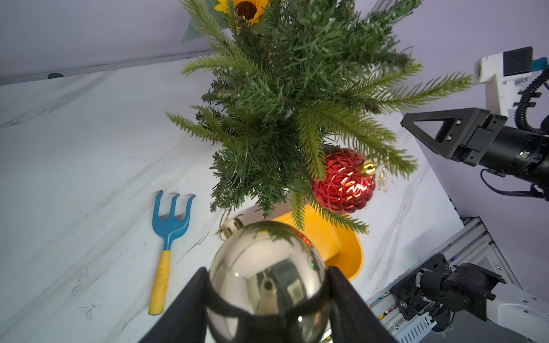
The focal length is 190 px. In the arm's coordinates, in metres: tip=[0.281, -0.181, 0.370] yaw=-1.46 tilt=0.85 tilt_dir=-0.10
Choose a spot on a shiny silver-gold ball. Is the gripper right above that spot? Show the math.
Shiny silver-gold ball: at (267, 269)
Spot straight below the gripper: (270, 278)
Error right in the image ≈ -0.008 m
Error up in the image ≈ 0.007 m
Image right, in the arm's axes = (cos(yaw), sin(yaw)) = (cos(-1.46), sin(-1.46)) = (0.111, -0.994)
Image up, in the arm's axes = (-sin(yaw), cos(yaw)) = (0.994, 0.111)
Move = error right × image right + error up × image up = -0.008 × (0.111, -0.994) + 0.007 × (0.994, 0.111) = (0.006, 0.009) m
Target = tip + move = (0.281, -0.181) + (0.006, 0.009) = (0.287, -0.172) m
Distance to move = √(0.006² + 0.009²) = 0.011 m
Lined up (within 0.02 m)? 0.011 < 0.02, so yes
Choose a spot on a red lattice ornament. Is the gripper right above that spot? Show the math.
Red lattice ornament: at (344, 193)
Spot straight below the gripper: (270, 278)
Error right in the image ≈ 0.071 m
Error up in the image ≈ 0.052 m
Image right, in the arm's axes = (cos(yaw), sin(yaw)) = (cos(-1.46), sin(-1.46)) = (0.111, -0.994)
Image up, in the arm's axes = (-sin(yaw), cos(yaw)) = (0.994, 0.111)
Move = error right × image right + error up × image up = 0.071 × (0.111, -0.994) + 0.052 × (0.994, 0.111) = (0.060, -0.065) m
Target = tip + move = (0.281, -0.181) + (0.060, -0.065) = (0.341, -0.246) m
Distance to move = √(0.060² + (-0.065)²) = 0.088 m
Lined up (within 0.02 m)? 0.088 ≥ 0.02, so no
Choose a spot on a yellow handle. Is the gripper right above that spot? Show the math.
Yellow handle: at (163, 273)
Spot straight below the gripper: (270, 278)
Error right in the image ≈ -0.127 m
Error up in the image ≈ -0.031 m (measured parallel to the ground, though from here the point appears above the landing spot)
Image right, in the arm's axes = (cos(yaw), sin(yaw)) = (cos(-1.46), sin(-1.46)) = (0.111, -0.994)
Image up, in the arm's axes = (-sin(yaw), cos(yaw)) = (0.994, 0.111)
Move = error right × image right + error up × image up = -0.127 × (0.111, -0.994) + (-0.031) × (0.994, 0.111) = (-0.045, 0.123) m
Target = tip + move = (0.281, -0.181) + (-0.045, 0.123) = (0.236, -0.058) m
Distance to move = √((-0.045)² + 0.123²) = 0.131 m
Lined up (within 0.02 m)? 0.131 ≥ 0.02, so no
